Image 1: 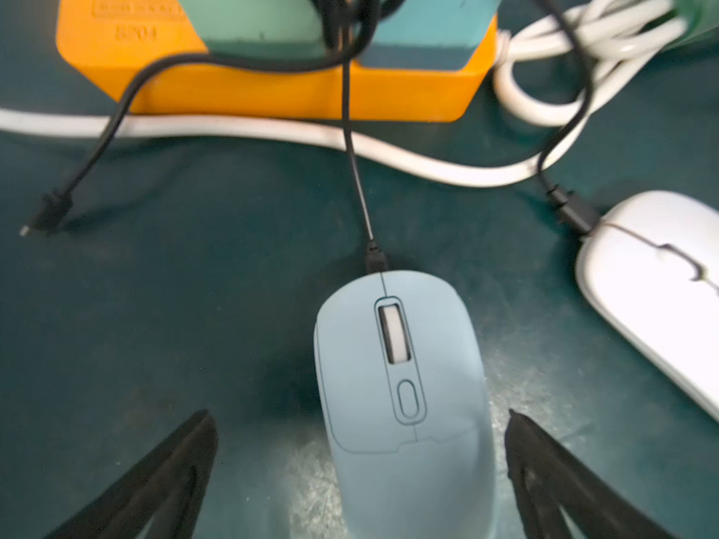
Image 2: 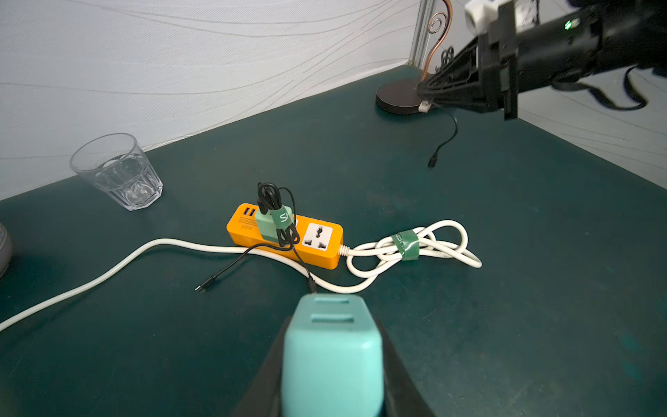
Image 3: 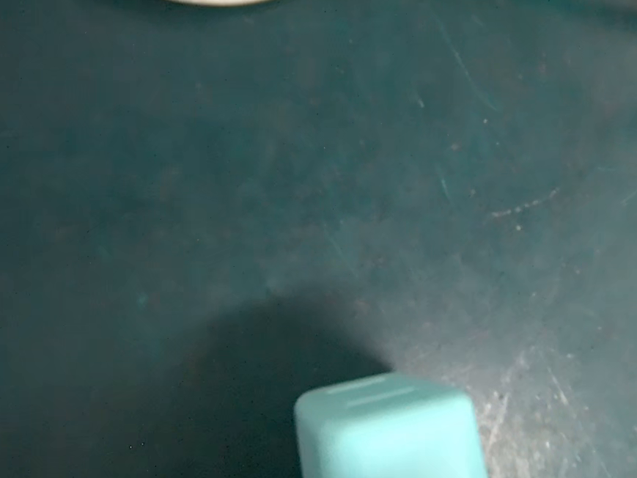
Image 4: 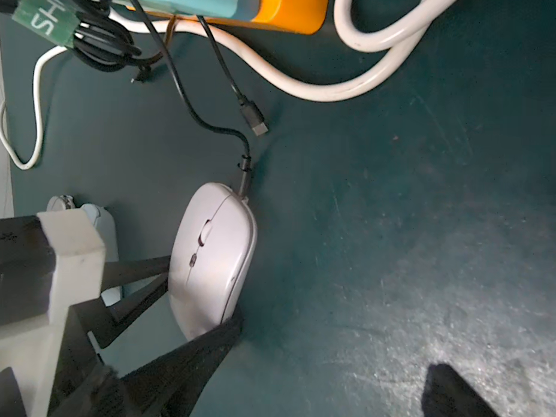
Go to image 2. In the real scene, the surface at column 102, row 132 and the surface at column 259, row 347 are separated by 42.7 centimeters, point to point.
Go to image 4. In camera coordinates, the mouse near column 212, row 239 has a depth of 25.1 centimeters.
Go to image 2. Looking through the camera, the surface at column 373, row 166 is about 42.7 centimeters away.
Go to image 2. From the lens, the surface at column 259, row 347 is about 25.8 centimeters away.
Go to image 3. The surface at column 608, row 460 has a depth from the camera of 11.6 centimeters.
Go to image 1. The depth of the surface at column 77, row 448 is 12.6 centimeters.
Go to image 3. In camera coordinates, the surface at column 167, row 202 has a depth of 10.9 centimeters.
